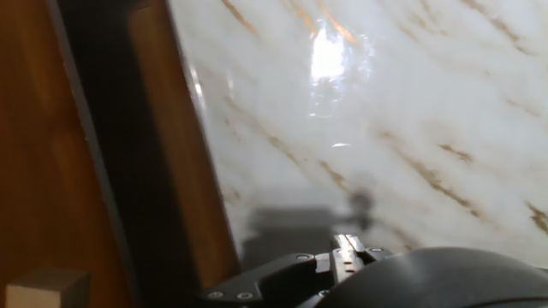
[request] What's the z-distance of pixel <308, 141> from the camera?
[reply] Estimated at 19 inches.
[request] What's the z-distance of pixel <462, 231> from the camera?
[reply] Estimated at 19 inches.
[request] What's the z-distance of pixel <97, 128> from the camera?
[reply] Estimated at 19 inches.
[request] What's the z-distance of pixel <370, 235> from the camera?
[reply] Estimated at 20 inches.
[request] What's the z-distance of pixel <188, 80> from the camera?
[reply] Estimated at 19 inches.
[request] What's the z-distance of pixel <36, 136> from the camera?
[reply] Estimated at 9 inches.
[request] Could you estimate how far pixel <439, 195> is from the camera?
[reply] The camera is 19 inches from pixel <439, 195>.
